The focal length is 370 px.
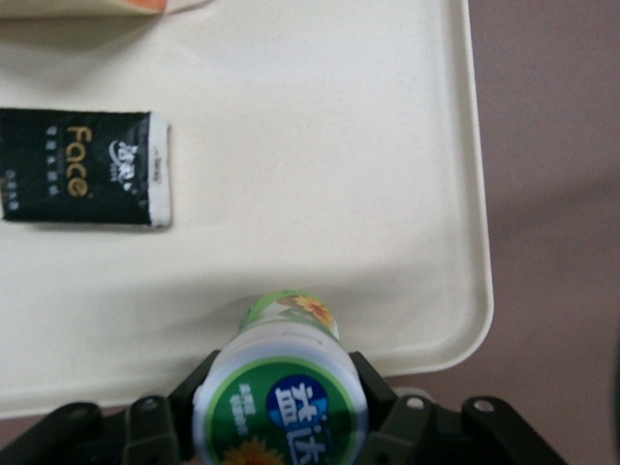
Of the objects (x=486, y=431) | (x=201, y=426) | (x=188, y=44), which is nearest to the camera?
(x=486, y=431)

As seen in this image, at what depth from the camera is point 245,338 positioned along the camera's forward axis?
4.80 inches

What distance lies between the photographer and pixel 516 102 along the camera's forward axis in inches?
7.69

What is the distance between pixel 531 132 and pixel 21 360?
0.306 m

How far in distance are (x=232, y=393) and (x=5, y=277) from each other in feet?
0.564

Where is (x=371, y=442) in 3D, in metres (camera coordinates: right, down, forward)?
(0.012, 0.045, 0.080)

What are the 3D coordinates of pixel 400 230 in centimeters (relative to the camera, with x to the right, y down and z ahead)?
(4.6, -0.2, 19.9)

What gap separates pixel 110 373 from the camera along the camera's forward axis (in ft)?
0.680

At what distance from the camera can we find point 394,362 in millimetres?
204

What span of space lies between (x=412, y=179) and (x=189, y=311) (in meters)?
0.140

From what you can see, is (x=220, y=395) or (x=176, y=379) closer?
(x=220, y=395)

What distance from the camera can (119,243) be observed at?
20.1 centimetres

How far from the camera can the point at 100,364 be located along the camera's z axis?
0.207m

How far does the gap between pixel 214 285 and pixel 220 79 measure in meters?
0.109

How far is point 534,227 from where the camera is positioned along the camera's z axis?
0.201 meters

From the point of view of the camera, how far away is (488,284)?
0.648 ft

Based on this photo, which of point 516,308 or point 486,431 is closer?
point 486,431
